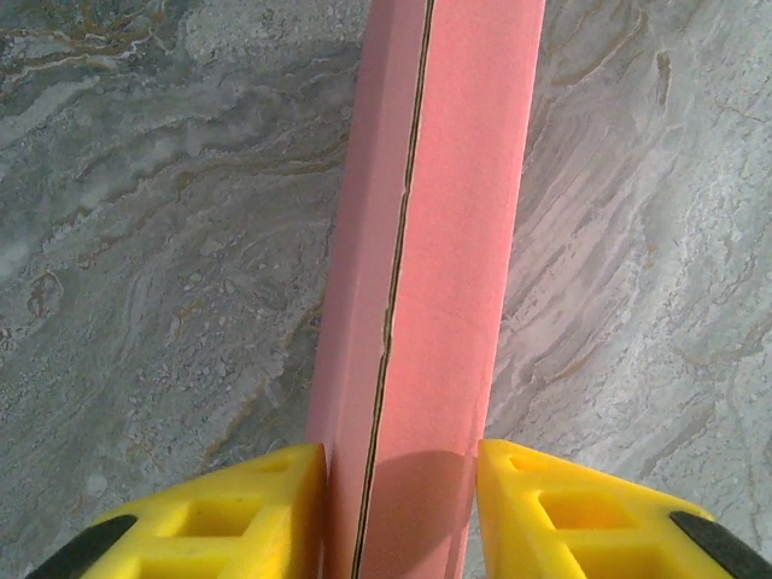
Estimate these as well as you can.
The off-center distance of the paper box @ (440,241) from the gripper centerline is 7 mm right.
The along-axis distance from the fingertips to the paper box @ (440,241) works out to 6 mm.
Relative to where the jaws point in the wrist view, the paper box @ (440,241) is 45 mm up.
